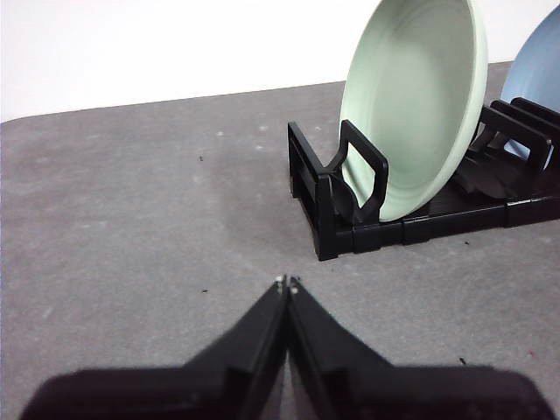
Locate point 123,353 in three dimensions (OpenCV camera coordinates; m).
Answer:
(-0.106, 0.093, 0.260)

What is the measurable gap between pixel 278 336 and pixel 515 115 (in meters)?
0.379

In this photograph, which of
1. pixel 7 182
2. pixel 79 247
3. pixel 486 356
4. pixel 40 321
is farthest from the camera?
pixel 7 182

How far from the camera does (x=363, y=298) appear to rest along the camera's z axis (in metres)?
0.289

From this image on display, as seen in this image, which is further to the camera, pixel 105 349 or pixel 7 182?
pixel 7 182

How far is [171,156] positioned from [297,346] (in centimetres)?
45.7

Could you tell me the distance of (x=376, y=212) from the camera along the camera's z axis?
0.326m

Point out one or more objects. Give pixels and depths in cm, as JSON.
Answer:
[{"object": "green plate", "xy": [411, 97], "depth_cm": 34.3}]

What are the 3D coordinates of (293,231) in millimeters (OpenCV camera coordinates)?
(6, 19, 364)

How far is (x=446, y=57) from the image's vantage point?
298mm

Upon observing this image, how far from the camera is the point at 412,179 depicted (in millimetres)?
322

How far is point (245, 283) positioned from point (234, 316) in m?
0.033

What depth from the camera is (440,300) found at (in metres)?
0.283

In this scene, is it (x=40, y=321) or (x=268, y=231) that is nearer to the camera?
(x=40, y=321)

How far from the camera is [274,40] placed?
0.721 meters

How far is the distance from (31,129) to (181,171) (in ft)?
1.041

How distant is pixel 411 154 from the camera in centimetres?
33.3

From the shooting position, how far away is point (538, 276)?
297 millimetres
